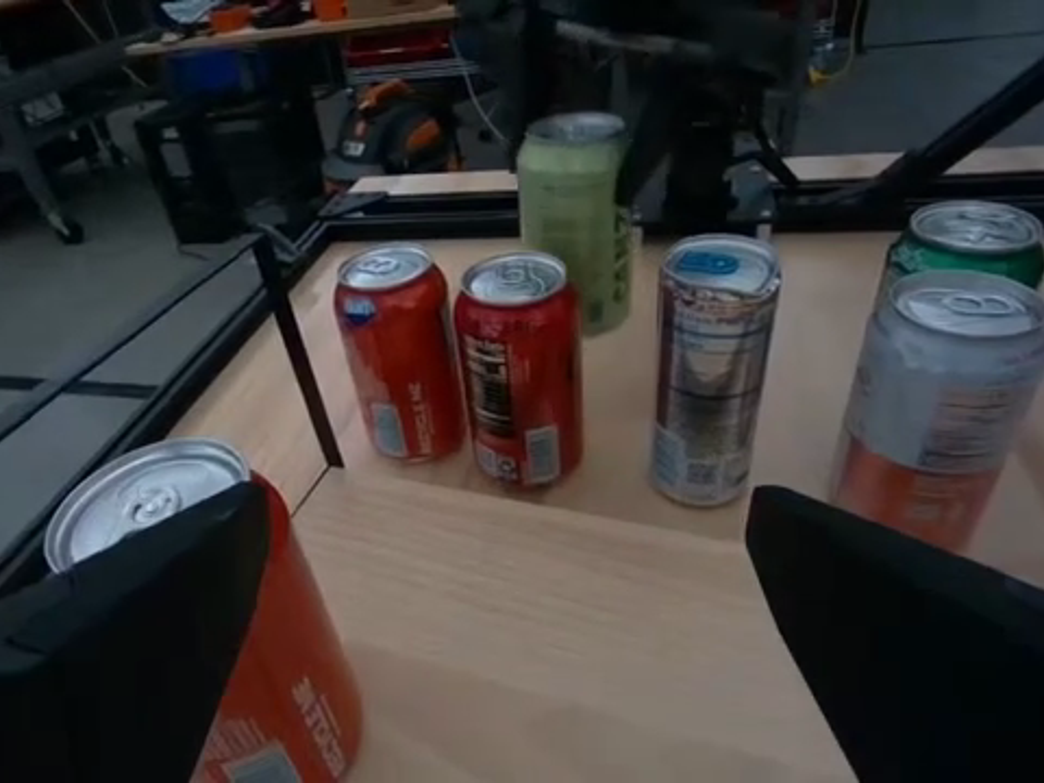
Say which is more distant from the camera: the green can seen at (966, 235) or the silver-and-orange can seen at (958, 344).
the green can
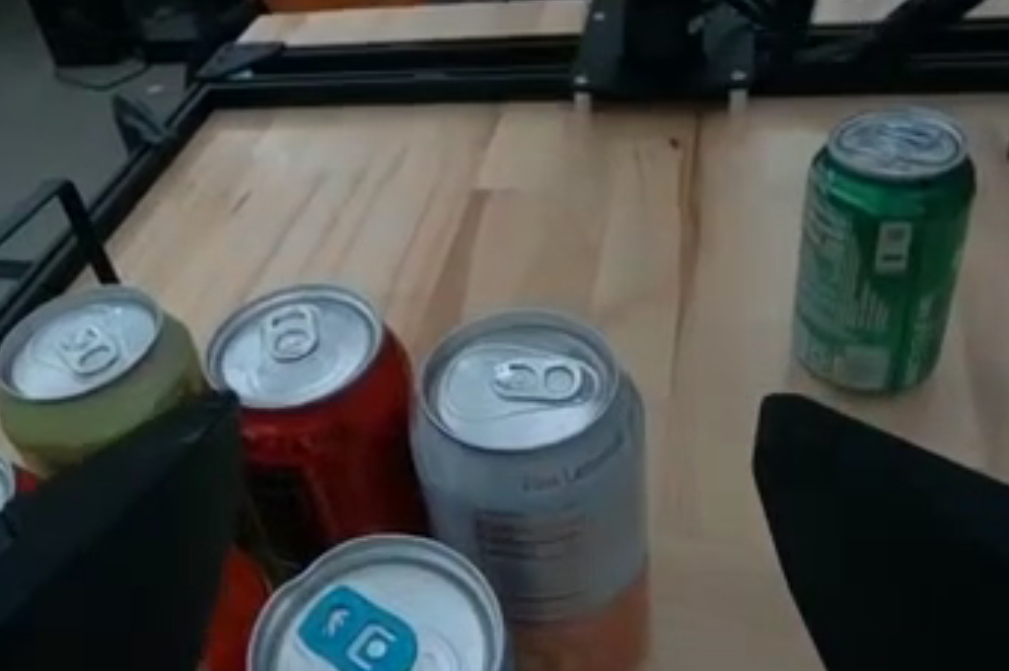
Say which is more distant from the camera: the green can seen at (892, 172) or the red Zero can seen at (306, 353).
the green can
